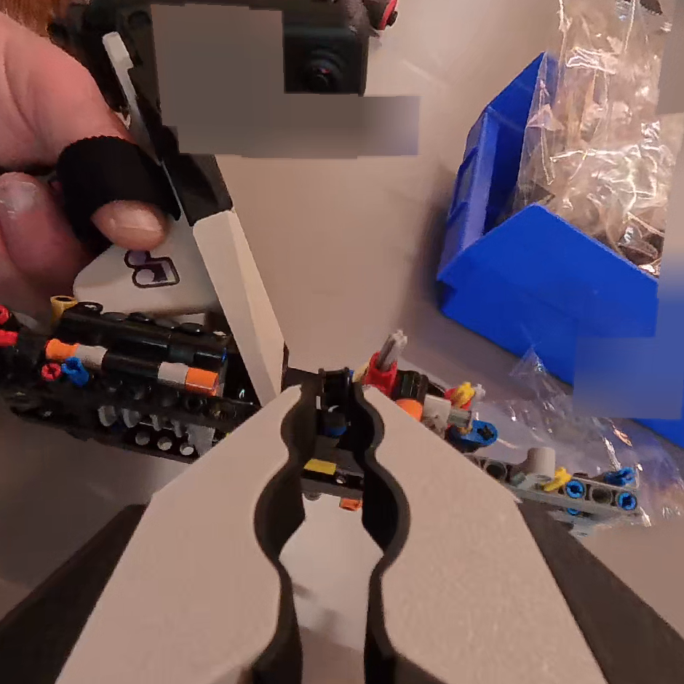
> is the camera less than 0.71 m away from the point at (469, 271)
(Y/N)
Y.
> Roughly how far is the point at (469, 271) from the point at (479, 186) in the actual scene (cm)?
8.5 cm.
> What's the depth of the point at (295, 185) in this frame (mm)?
431 mm.
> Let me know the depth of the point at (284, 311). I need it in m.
0.353 m.
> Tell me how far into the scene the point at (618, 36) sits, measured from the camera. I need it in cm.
42.2 cm.
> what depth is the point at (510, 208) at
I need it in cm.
45.6 cm.
